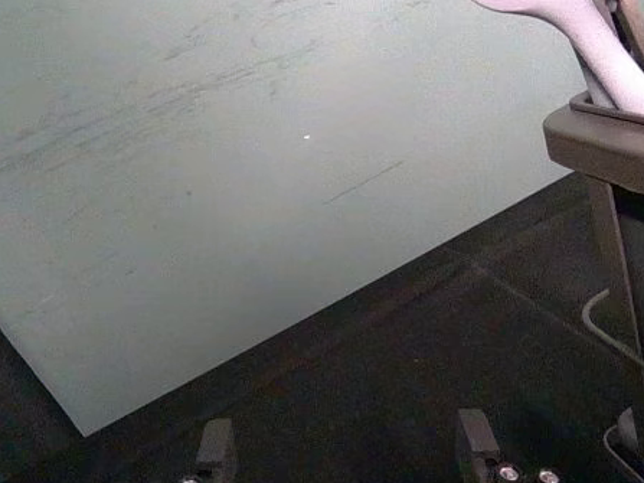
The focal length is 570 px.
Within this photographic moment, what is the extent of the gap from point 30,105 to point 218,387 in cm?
38.5

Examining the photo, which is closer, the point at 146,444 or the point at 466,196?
the point at 146,444

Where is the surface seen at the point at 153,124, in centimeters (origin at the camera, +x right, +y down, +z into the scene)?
(-19.2, -13.3, 64.0)

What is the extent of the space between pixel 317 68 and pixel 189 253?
0.907 feet

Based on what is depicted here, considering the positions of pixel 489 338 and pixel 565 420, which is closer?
pixel 565 420

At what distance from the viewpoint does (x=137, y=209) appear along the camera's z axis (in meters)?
0.670

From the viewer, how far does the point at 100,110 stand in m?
0.616

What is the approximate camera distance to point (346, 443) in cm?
34.1

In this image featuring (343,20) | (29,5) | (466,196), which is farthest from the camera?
(466,196)

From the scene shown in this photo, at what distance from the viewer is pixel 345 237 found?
2.535 ft

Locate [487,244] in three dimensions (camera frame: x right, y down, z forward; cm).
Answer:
(12.3, 0.2, 42.4)

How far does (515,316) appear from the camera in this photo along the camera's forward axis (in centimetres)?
37.2

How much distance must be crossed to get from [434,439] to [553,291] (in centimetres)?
13.0

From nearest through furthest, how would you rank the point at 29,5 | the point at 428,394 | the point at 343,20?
the point at 428,394 < the point at 29,5 < the point at 343,20

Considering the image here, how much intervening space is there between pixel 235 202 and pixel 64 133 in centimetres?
20.9

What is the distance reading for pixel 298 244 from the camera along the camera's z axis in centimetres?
75.5

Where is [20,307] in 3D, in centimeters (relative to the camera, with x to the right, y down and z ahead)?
(-35.4, 7.8, 67.0)

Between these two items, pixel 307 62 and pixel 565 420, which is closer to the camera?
pixel 565 420

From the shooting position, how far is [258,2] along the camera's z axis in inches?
24.70

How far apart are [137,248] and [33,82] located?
217 mm

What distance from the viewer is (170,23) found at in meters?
0.607

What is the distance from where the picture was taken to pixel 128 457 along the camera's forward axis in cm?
39.8

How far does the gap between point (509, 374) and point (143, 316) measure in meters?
0.508
